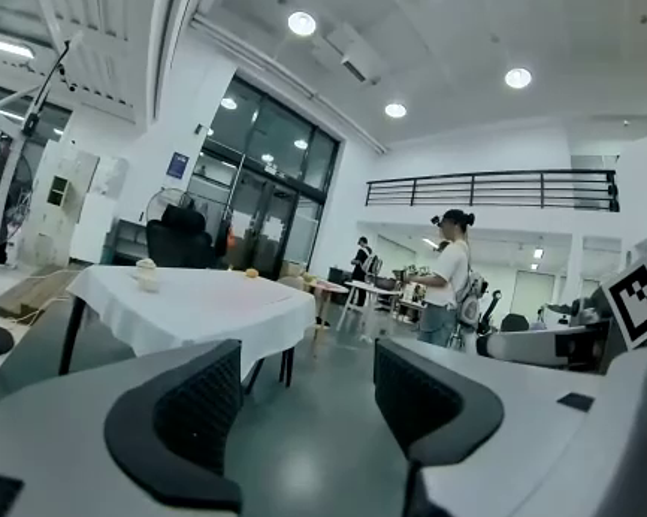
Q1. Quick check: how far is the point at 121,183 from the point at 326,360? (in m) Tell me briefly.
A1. Estimated: 4.19 metres.

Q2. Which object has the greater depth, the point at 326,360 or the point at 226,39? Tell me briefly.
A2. The point at 226,39, by depth.

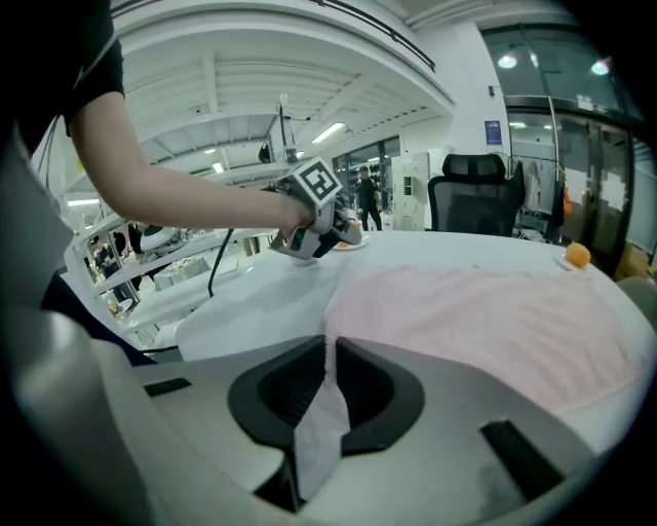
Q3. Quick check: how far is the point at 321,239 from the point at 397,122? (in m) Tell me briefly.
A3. Estimated: 4.81 metres.

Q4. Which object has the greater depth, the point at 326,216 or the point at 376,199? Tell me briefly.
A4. The point at 376,199, by depth.

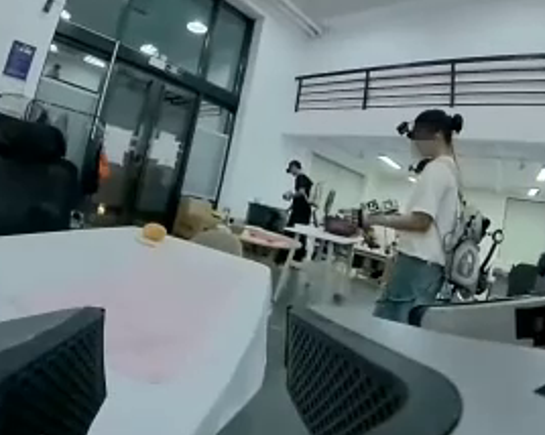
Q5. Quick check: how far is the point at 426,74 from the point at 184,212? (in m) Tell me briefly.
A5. Estimated: 4.98 metres.

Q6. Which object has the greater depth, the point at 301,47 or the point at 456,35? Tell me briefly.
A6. The point at 301,47, by depth.

